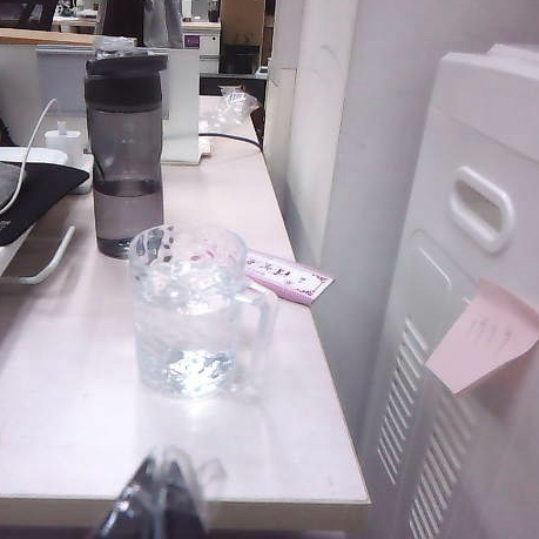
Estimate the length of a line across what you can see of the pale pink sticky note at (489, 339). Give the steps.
Real size ≈ 7.2 cm
Endpoints: (453, 393), (518, 299)
Size in the image = √((518 - 453)² + (393 - 299)²) = 114 px
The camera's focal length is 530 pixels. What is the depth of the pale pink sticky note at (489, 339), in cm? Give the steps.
Distance from the camera = focal length × real size / size in the image = 530 × 7.2 / 114 = 33.5 cm
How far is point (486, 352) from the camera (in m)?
0.339
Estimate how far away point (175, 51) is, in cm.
75.3
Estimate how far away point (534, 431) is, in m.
0.314
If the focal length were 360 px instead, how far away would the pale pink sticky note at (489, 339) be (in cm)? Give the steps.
Distance from the camera = focal length × real size / size in the image = 360 × 7.2 / 114 = 22.7 cm
